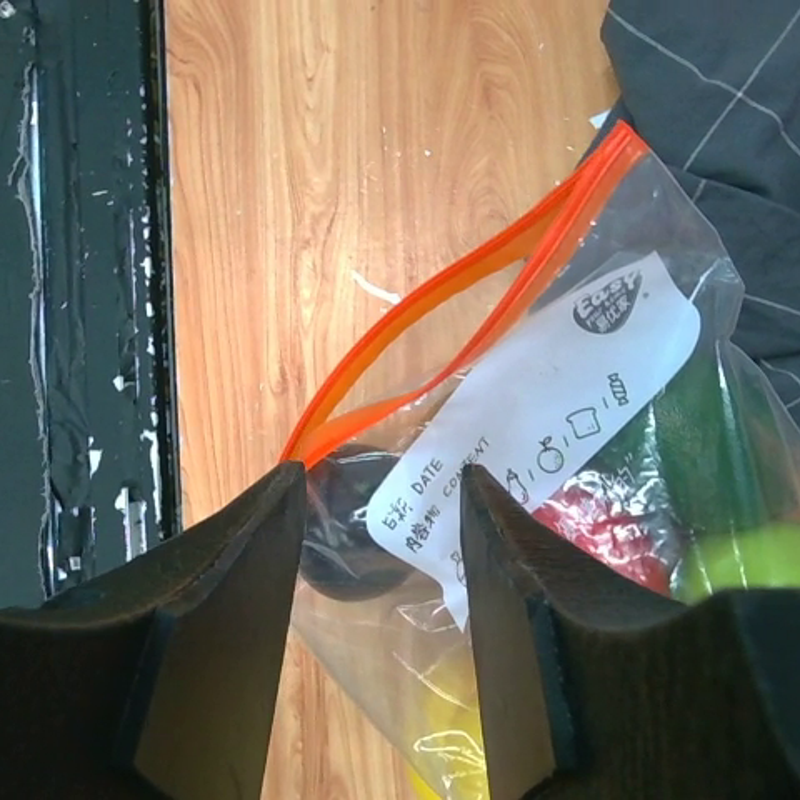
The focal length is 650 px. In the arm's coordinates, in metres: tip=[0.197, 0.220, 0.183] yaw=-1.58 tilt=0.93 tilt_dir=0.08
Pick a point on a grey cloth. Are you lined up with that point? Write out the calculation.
Grey cloth: at (792, 115)
Spot straight below the gripper: (412, 466)
Error right in the picture ≈ 0.148 m
Error up in the picture ≈ 0.138 m
Picture right, in the arm's axes = (cos(yaw), sin(yaw)) = (cos(-1.58), sin(-1.58)) = (-0.009, -1.000)
Picture up, in the arm's axes = (-sin(yaw), cos(yaw)) = (1.000, -0.009)
Move = error right · picture right + error up · picture up = 0.148 · (-0.009, -1.000) + 0.138 · (1.000, -0.009) = (0.137, -0.149) m
Target = tip + move = (0.197, 0.220) + (0.137, -0.149) = (0.334, 0.071) m
Distance to move = √(0.137² + (-0.149)²) = 0.202 m
Lined up (within 0.02 m)? 0.202 ≥ 0.02, so no
